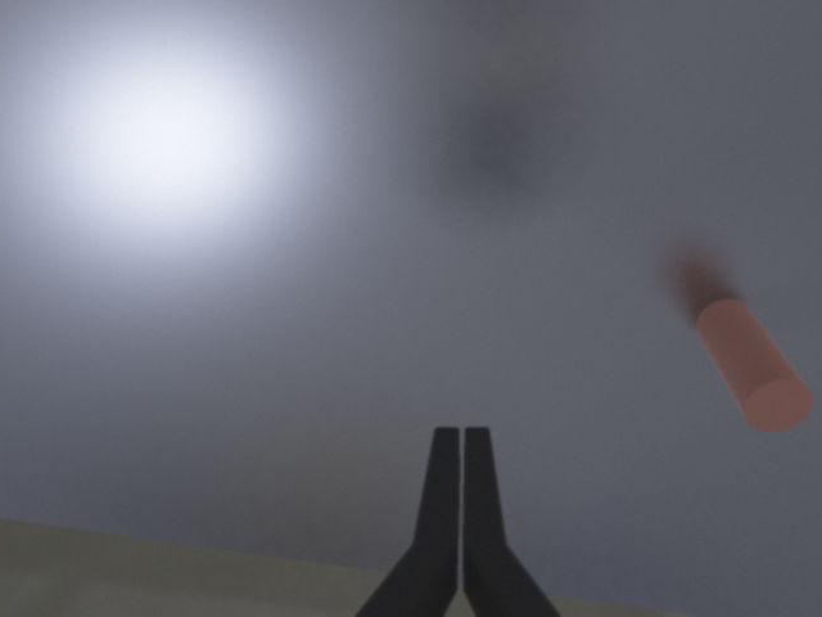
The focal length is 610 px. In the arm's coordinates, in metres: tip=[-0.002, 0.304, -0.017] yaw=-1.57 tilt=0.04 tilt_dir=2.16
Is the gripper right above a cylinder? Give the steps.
Cylinder: at (753, 366)
Where the gripper would land: (473, 275)
Error right in the picture ≈ 0.077 m
Error up in the picture ≈ -0.009 m
Picture right, in the arm's axes = (cos(yaw), sin(yaw)) = (cos(-1.57), sin(-1.57)) = (0.001, -1.000)
Picture up, in the arm's axes = (-sin(yaw), cos(yaw)) = (1.000, 0.001)
Move = error right · picture right + error up · picture up = 0.077 · (0.001, -1.000) + (-0.009) · (1.000, 0.001) = (-0.009, -0.077) m
Target = tip + move = (-0.002, 0.304) + (-0.009, -0.077) = (-0.011, 0.227) m
Length of the move = √((-0.009)² + (-0.077)²) = 0.078 m
Lined up (within 0.02 m)? 0.078 ≥ 0.02, so no
